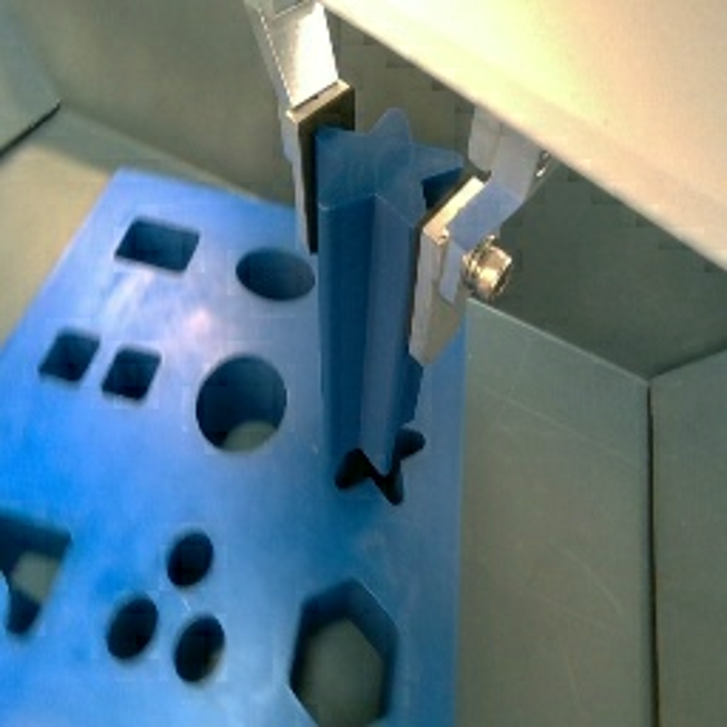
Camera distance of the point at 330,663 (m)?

about 0.207 m

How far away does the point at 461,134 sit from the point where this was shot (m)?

about 0.285 m

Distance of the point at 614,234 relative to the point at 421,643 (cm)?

about 22.1 cm

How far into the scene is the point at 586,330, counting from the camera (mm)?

about 307 mm

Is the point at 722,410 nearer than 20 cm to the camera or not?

no

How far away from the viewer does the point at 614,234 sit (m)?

about 0.274 m

